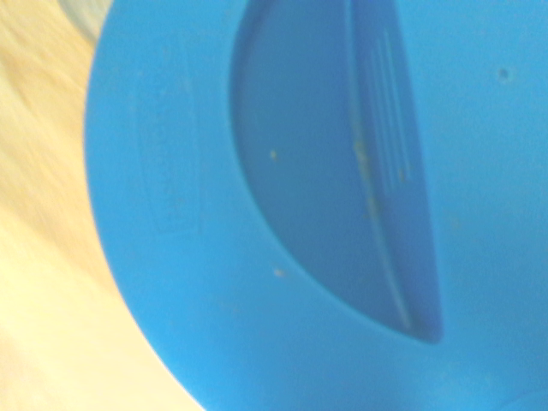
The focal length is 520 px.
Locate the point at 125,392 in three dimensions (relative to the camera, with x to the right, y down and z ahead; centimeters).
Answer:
(-9.8, 12.5, 34.3)

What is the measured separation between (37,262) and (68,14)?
14.2 centimetres

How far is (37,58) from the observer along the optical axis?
0.928 feet

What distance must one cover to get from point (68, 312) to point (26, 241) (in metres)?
0.051

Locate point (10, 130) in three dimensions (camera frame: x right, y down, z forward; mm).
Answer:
(-145, -39, 288)

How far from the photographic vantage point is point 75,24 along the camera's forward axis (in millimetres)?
284

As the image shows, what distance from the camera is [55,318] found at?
0.319 meters

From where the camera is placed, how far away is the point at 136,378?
342 mm

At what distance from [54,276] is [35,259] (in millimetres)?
15

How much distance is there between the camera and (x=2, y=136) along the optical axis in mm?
288

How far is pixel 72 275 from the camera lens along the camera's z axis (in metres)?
0.315

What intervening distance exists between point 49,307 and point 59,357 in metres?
0.034

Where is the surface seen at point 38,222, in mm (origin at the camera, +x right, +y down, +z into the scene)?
(-137, 12, 303)

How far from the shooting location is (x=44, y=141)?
294 mm

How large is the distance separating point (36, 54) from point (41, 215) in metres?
0.090

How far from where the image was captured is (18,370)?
0.321 meters

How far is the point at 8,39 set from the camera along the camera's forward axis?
277 millimetres
